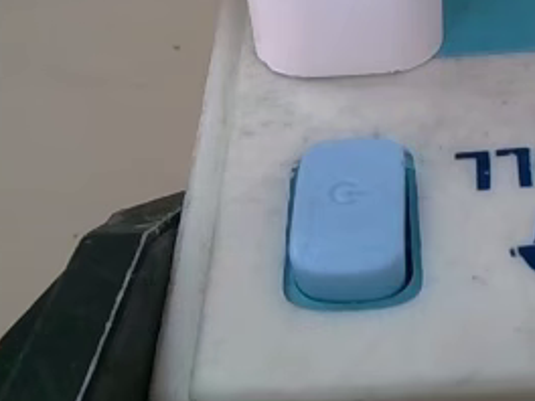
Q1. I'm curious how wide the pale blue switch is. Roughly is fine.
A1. I'd put it at 1 cm.

